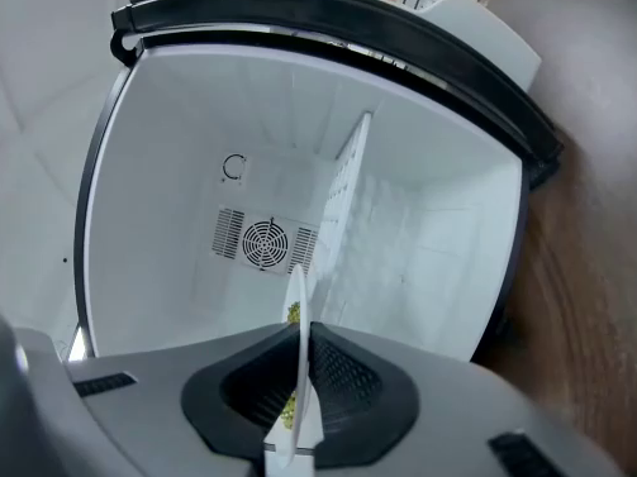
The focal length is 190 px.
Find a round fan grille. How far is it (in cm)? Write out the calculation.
Location: (264, 239)
Edge pixels: (249, 228), (281, 260)
Size in pixels = √((281 - 249)² + (260 - 228)²) = 45 px
Physical size ≈ 8.1 cm
Distance = focal length · physical size / size in pixels = 190 · 8.1 / 45 = 34.2 cm
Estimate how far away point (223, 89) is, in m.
0.168
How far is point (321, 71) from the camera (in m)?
0.127
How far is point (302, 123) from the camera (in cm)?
21.7
